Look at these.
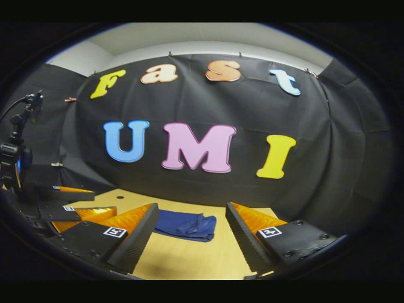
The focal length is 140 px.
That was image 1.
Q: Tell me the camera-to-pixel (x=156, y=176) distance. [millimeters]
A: 780 mm
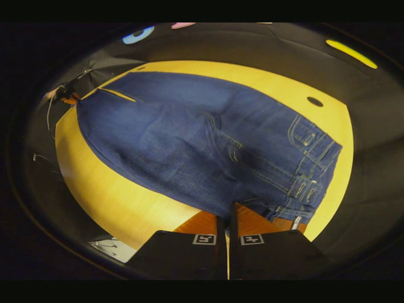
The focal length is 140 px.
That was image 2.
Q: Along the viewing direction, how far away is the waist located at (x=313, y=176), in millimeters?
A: 143 mm
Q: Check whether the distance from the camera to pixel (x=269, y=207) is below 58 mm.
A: no
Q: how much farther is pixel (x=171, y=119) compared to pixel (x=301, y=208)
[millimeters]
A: 90 mm
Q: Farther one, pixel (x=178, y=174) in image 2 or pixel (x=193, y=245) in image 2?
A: pixel (x=178, y=174) in image 2
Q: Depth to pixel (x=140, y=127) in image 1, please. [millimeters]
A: 778 mm
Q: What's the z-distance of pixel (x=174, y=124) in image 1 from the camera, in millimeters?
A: 760 mm
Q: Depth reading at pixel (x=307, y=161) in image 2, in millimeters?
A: 155 mm
